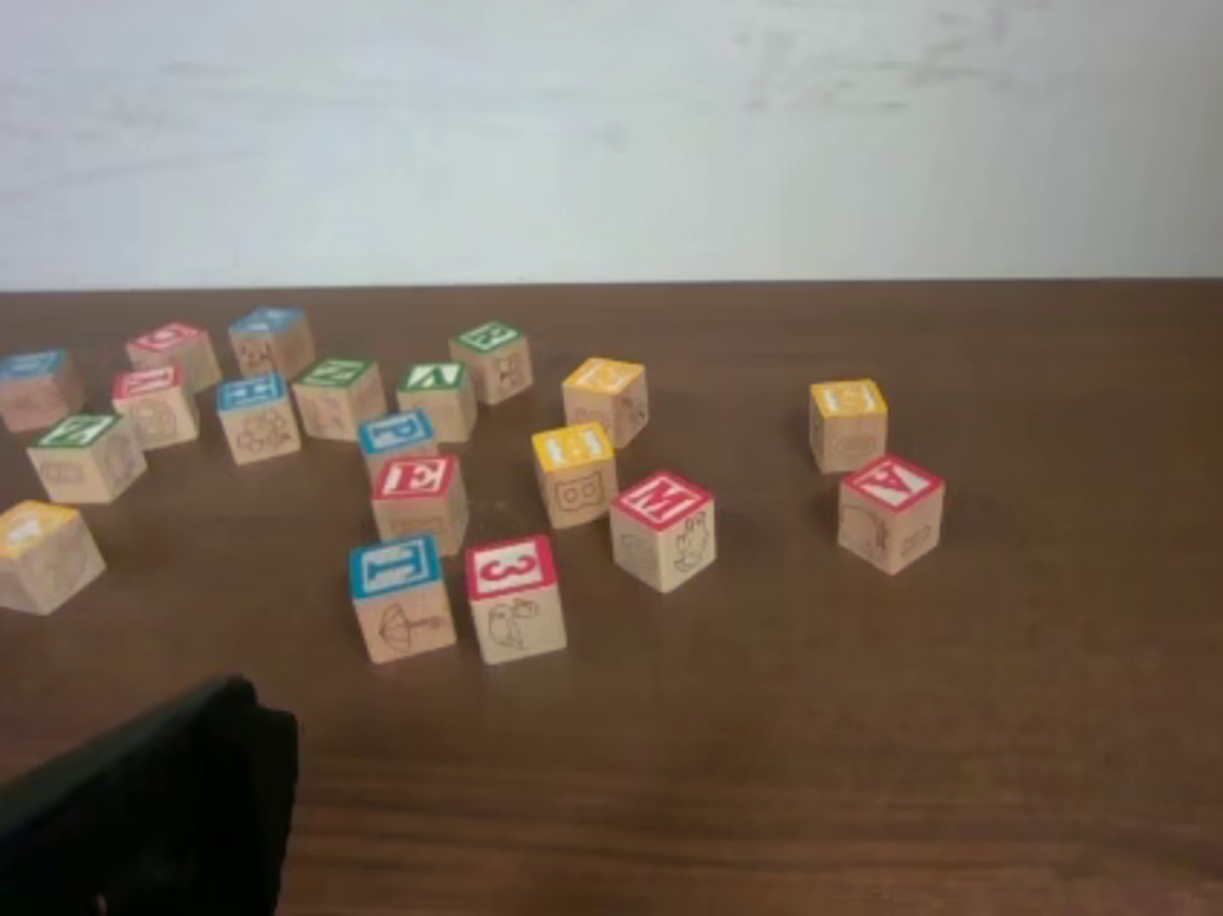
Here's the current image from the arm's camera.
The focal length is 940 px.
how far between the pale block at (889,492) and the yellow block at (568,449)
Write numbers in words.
Five inches.
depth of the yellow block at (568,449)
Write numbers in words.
Sixteen inches.
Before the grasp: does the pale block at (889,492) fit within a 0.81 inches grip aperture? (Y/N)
N.
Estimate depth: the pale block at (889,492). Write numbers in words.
Fourteen inches.
